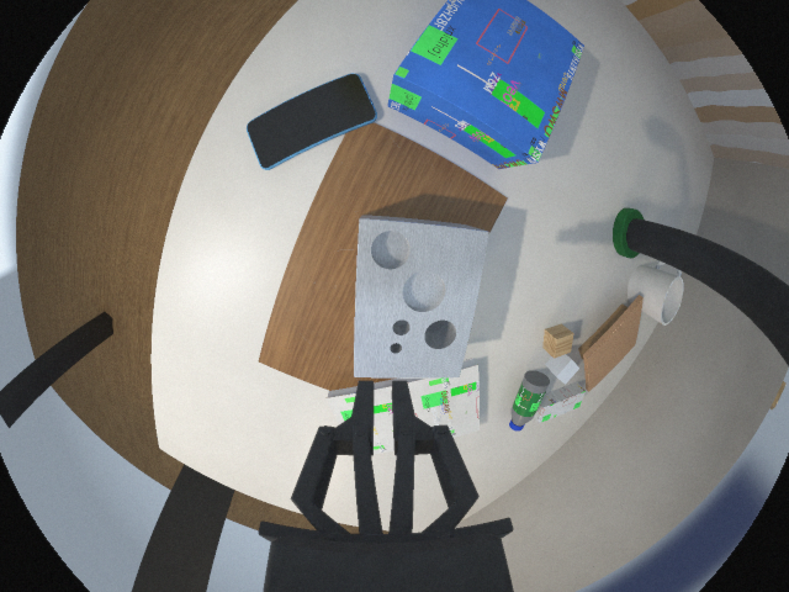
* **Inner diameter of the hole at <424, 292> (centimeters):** 4 centimetres
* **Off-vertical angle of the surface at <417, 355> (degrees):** 90°
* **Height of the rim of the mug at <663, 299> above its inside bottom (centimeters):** 9 centimetres
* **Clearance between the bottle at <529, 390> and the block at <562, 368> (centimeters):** 1 centimetre
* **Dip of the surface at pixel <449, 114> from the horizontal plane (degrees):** 90°
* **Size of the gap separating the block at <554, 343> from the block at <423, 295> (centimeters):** 17 centimetres
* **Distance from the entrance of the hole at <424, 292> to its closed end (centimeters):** 1 centimetre
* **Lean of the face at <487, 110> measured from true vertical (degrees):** 90°
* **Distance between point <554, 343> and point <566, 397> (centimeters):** 16 centimetres
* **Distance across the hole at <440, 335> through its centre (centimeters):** 4 centimetres
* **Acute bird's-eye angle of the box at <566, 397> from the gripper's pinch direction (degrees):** 8°
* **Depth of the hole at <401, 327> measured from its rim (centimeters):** 2 centimetres
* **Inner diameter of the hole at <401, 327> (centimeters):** 2 centimetres
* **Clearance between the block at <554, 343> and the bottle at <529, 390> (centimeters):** 5 centimetres
